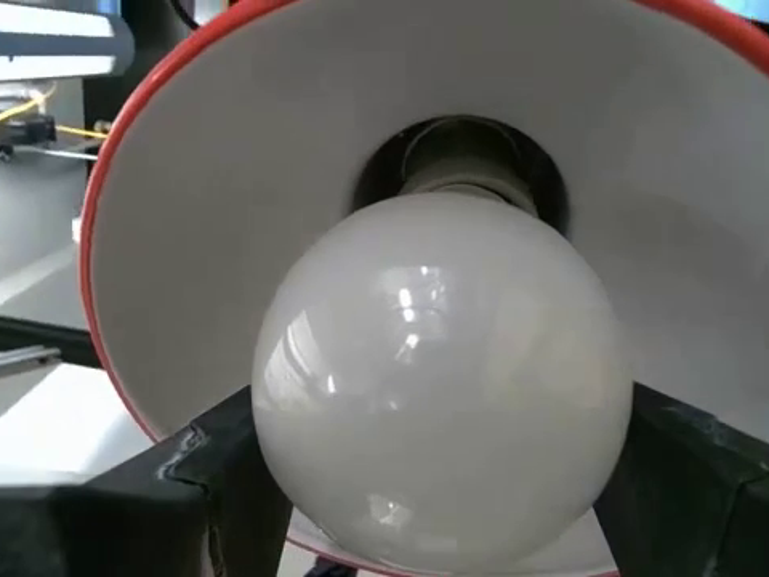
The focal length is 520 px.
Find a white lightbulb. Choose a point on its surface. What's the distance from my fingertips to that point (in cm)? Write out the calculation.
Where the fingertips would meet: at (439, 379), depth ≈ 10.9 cm
White lightbulb: at (444, 377), depth ≈ 6.4 cm
Ahead = object depth − fingertip depth = 6.4 − 10.9 = -4.5 cm
Right of the fingertips ≈ -0.4 cm
Down from the fingertips ≈ -0.8 cm
Total distance = √(ahead² + right² + down²) = √((-4.5)² + (-0.4)² + (-0.8)²) = 4.6 cm
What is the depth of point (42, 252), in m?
3.266
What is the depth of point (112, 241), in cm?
11.0
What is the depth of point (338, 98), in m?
0.099
